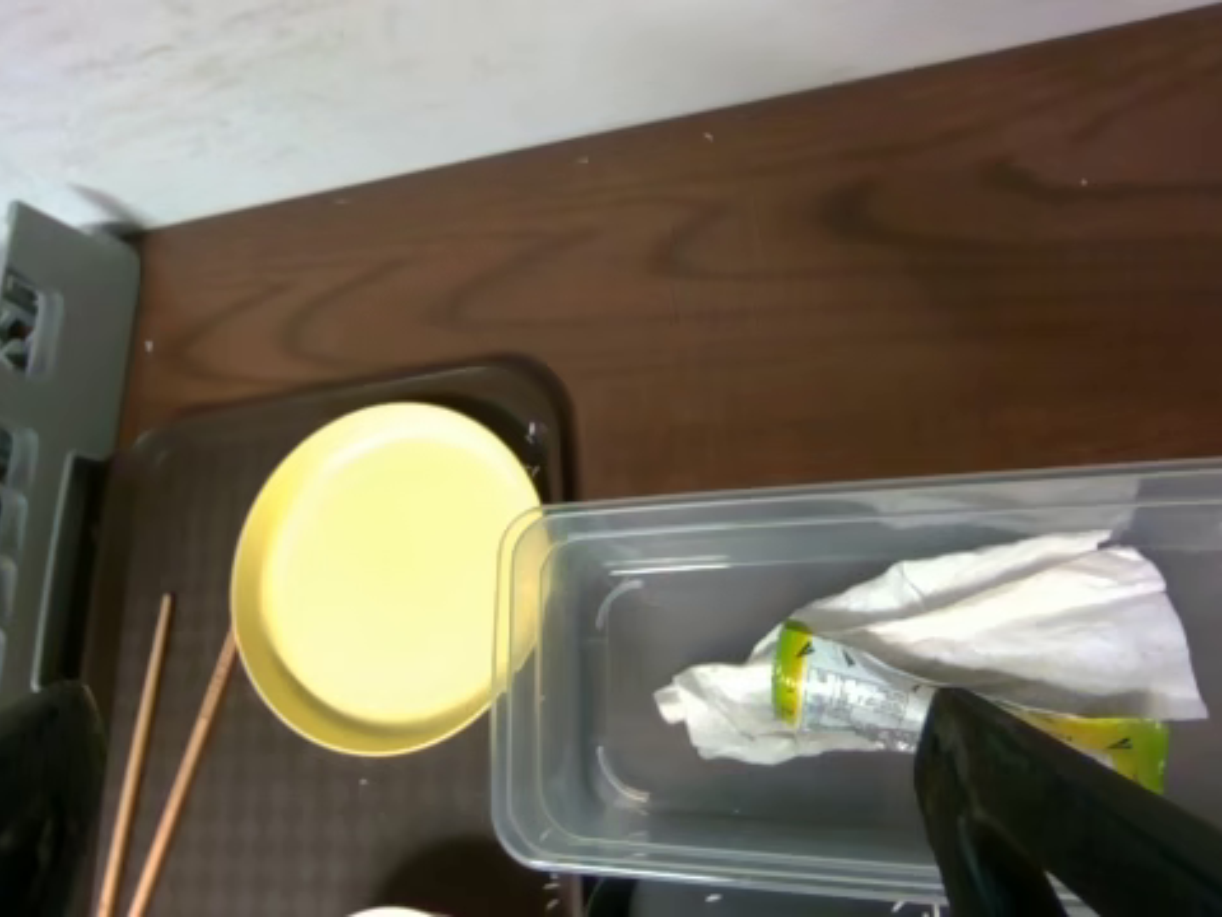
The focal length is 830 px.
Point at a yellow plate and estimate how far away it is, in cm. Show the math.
Pixel: (390, 505)
Opposite edges: (333, 747), (417, 405)
Apparent size = √((417 - 333)² + (747 - 405)²) = 352 px
Physical size ≈ 18.6 cm
Depth = focal length · physical size / apparent size = 830 · 18.6 / 352 = 43.9 cm
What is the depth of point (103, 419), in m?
0.551
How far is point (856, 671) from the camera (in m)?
0.326
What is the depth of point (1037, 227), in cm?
39.7
